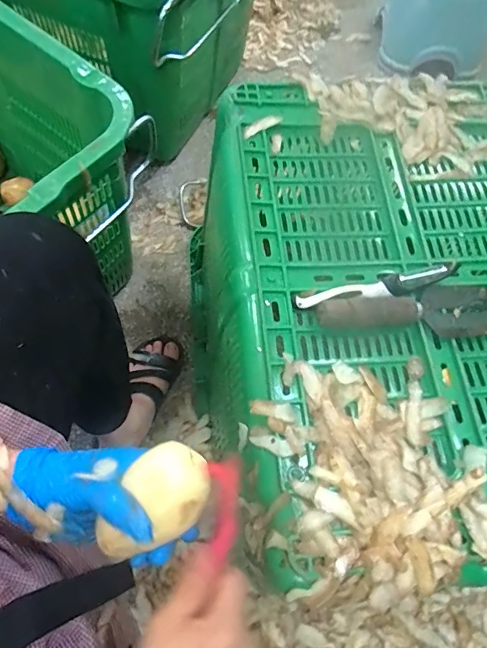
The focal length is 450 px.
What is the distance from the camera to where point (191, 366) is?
0.784 m

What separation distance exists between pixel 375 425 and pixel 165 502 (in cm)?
21.6

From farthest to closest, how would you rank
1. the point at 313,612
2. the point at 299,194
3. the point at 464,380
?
the point at 313,612
the point at 299,194
the point at 464,380

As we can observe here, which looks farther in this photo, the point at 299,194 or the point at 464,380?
the point at 299,194

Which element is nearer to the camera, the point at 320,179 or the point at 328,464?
the point at 328,464

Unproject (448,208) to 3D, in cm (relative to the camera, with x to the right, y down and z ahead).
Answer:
(23.5, -13.2, 53.4)

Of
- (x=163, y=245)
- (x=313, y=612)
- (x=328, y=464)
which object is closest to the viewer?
(x=328, y=464)

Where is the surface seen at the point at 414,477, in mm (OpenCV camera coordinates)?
(148, 134, 390)

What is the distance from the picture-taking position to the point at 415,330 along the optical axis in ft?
1.501

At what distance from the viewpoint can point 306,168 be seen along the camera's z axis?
0.543m

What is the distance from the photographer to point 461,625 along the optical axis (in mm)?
645

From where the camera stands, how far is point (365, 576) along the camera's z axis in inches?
13.89

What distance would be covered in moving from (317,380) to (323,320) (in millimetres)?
59

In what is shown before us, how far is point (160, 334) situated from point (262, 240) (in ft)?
1.246

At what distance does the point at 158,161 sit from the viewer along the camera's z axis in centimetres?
92.0

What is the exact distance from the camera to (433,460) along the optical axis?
402 millimetres

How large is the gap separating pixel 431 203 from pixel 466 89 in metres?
0.172

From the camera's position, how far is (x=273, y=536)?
0.369 meters

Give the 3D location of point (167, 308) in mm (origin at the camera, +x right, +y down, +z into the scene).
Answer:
(-141, -28, 828)

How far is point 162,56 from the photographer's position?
2.248 ft

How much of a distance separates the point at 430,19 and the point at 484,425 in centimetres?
92.8

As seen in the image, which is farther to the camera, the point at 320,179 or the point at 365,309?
the point at 320,179

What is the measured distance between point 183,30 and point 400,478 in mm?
690
